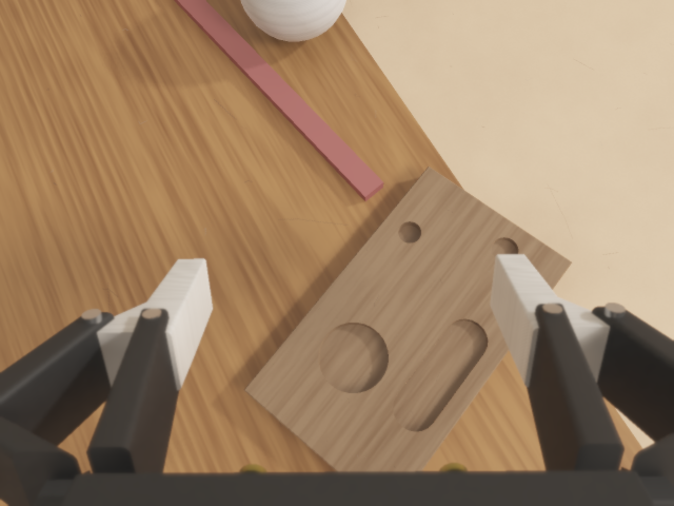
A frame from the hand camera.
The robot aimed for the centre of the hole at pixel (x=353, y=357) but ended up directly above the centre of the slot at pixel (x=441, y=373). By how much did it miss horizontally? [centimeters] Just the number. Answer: 3.8
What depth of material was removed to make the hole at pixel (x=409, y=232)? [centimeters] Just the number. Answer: 0.5
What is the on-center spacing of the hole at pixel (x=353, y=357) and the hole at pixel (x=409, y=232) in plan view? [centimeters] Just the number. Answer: 6.2
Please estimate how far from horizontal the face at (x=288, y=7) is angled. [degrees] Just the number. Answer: 66
